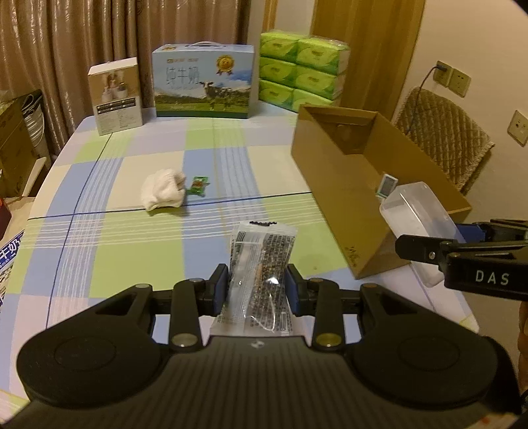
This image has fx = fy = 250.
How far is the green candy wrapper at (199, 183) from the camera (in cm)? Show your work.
Actual span: about 3.9 cm
Edge pixels: (194, 195), (203, 176)
Apparent span = sqrt((203 - 194)^2 + (195 - 176)^2) = 21 px
Depth = focal length * actual span / apparent span = 250 * 3.9 / 21 = 46.4 cm
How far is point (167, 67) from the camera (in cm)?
55.3
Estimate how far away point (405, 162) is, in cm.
46.8
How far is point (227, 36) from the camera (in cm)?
124.2
